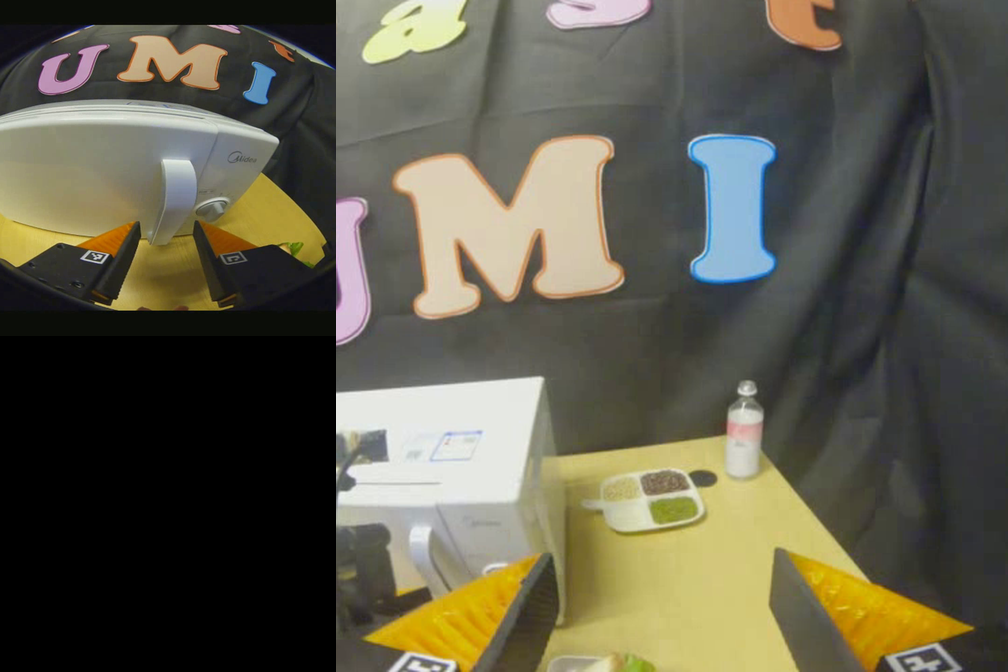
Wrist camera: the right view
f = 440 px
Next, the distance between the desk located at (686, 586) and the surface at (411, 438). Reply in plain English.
I'd say 40.0 cm.
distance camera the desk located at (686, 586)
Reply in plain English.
About 47.2 cm.
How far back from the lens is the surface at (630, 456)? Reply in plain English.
That's 79.4 cm.
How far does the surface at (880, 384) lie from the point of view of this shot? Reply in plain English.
About 91.0 cm from the camera.
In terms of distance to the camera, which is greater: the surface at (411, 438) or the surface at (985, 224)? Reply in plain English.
The surface at (985, 224) lies farther out.
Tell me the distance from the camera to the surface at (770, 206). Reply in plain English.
Close to 74.8 cm.
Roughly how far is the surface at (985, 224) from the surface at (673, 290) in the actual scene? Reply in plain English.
I get 62.1 cm.
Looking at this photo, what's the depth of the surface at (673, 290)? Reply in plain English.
It's 76.0 cm away.
